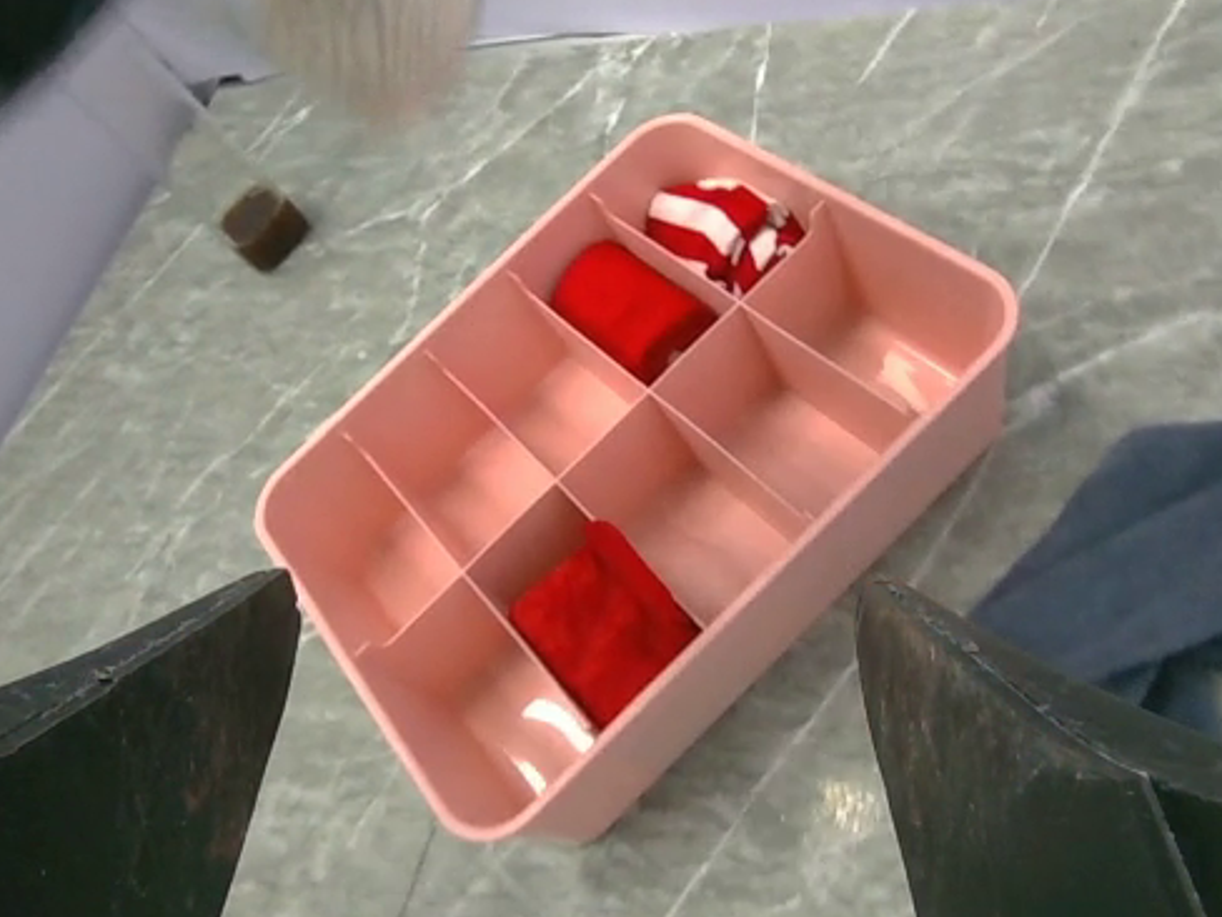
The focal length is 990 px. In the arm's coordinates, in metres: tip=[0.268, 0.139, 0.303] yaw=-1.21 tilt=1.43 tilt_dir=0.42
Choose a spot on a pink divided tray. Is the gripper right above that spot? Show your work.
Pink divided tray: pixel (840, 394)
Where the gripper would land: (902, 885)
Offset right in the image ≈ 0.010 m (as if seen from straight overhead; perspective puts the point's pixel left of the landing spot)
Offset up in the image ≈ 0.197 m
Image right, in the arm's axes = (cos(yaw), sin(yaw)) = (cos(-1.21), sin(-1.21)) = (0.353, -0.936)
Image up, in the arm's axes = (-sin(yaw), cos(yaw)) = (0.936, 0.353)
Move = offset right * image right + offset up * image up = 0.010 * (0.353, -0.936) + 0.197 * (0.936, 0.353) = (0.188, 0.060) m
Target = tip + move = (0.268, 0.139) + (0.188, 0.060) = (0.456, 0.199) m
Length of the move = sqrt(0.188^2 + 0.060^2) = 0.197 m
Lined up (within 0.02 m)? 0.197 >= 0.02, so no
